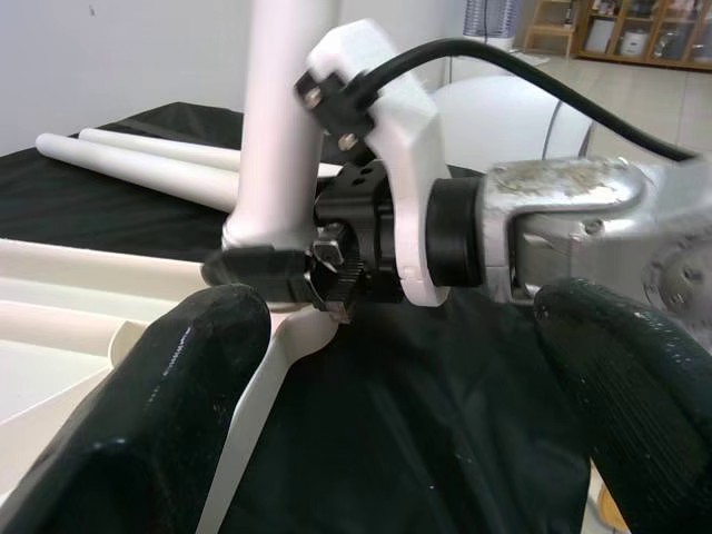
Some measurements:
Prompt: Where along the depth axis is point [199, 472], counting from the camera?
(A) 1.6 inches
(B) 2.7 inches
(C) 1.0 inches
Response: B

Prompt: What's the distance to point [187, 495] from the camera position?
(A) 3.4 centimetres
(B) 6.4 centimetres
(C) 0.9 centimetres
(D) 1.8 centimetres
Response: B

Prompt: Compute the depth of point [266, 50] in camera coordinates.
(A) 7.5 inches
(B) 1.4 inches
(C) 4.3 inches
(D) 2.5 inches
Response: A

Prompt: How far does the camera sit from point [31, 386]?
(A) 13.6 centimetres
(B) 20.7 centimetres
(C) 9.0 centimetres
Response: B

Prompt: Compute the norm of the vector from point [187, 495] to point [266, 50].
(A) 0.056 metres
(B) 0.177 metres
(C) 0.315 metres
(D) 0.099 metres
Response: B

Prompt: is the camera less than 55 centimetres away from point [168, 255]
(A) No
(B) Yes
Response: B

